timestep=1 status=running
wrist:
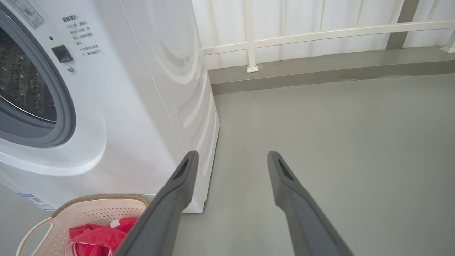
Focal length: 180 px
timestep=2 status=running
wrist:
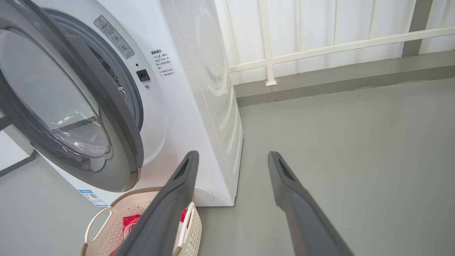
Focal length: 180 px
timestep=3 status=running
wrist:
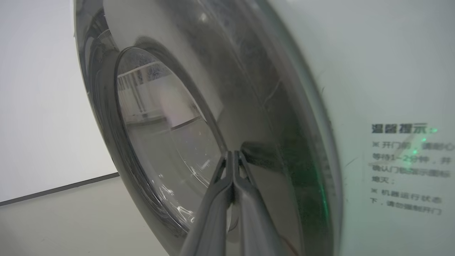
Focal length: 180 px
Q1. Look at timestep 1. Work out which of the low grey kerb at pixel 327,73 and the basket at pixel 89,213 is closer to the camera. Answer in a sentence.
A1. The basket is closer to the camera.

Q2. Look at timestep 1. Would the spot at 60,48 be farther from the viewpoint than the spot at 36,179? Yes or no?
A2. no

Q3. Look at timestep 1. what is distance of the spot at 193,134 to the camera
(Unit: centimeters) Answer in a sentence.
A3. The camera is 43.3 cm from the spot at 193,134.

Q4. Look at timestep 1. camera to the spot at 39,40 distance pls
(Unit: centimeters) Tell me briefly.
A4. Roughly 21.8 cm from the viewpoint.

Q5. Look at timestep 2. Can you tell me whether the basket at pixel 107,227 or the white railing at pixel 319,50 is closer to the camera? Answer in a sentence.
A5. The basket is the nearer one.

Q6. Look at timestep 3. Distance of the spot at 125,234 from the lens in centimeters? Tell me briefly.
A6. Roughly 72.8 cm.

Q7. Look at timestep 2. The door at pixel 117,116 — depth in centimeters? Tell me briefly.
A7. Roughly 25.9 cm.

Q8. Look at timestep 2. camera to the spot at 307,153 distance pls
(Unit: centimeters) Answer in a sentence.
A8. Its depth is about 64.0 cm.

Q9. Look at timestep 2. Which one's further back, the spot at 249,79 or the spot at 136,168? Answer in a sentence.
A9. My answer is the spot at 249,79.

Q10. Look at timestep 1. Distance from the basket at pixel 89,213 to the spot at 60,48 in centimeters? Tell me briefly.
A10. ~42.3 cm

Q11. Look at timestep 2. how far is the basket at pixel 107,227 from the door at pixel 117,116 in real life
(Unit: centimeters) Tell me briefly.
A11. Around 39.7 cm, point to point.

